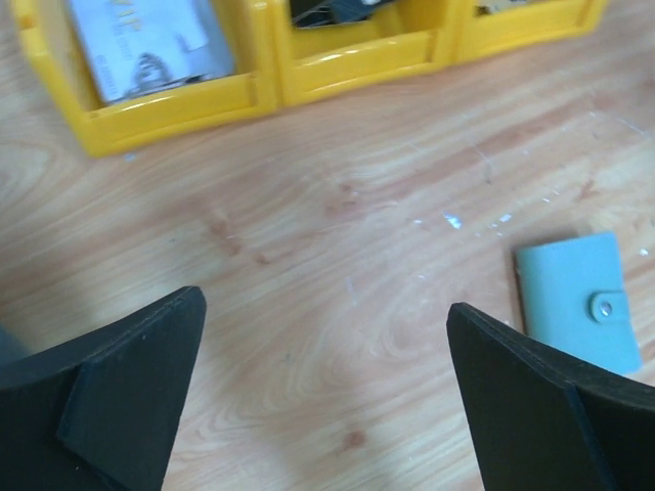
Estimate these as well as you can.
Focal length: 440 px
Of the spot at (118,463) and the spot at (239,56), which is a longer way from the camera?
The spot at (239,56)

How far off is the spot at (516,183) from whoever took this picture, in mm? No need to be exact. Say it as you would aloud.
Three hundred thirty-nine millimetres

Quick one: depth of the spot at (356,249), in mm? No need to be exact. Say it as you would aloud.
Three hundred fourteen millimetres

